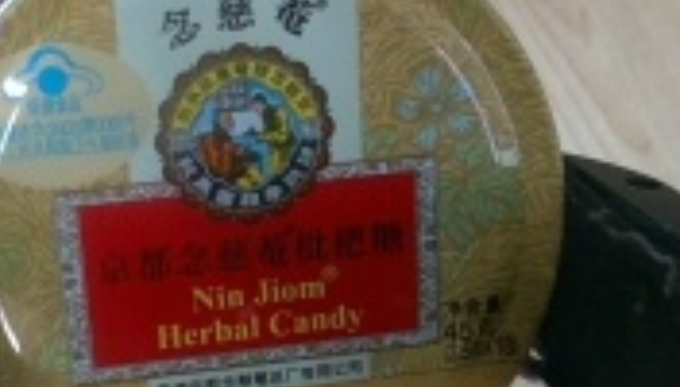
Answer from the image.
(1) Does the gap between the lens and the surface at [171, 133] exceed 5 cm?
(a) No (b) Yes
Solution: b
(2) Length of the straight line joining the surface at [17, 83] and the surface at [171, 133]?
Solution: 1.5 cm
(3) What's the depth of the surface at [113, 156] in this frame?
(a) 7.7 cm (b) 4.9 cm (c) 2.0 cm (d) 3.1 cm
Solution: a
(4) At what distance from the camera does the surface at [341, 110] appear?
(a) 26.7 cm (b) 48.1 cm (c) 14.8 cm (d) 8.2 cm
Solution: d
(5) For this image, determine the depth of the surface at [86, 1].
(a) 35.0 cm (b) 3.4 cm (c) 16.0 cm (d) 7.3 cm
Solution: d
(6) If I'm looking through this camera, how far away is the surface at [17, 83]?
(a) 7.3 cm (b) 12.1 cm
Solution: a
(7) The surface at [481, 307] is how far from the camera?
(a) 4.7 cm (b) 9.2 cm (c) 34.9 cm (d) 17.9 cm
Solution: b
